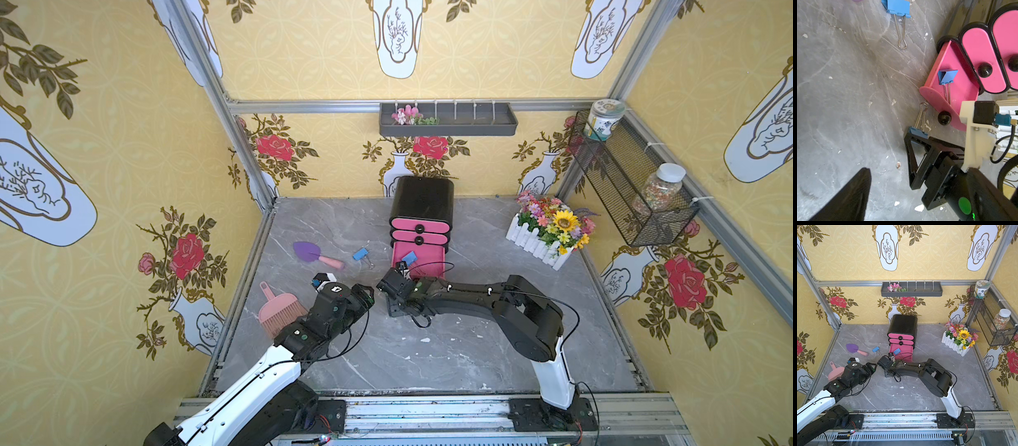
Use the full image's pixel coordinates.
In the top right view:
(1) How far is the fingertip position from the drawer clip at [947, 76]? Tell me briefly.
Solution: Approximately 10 inches.
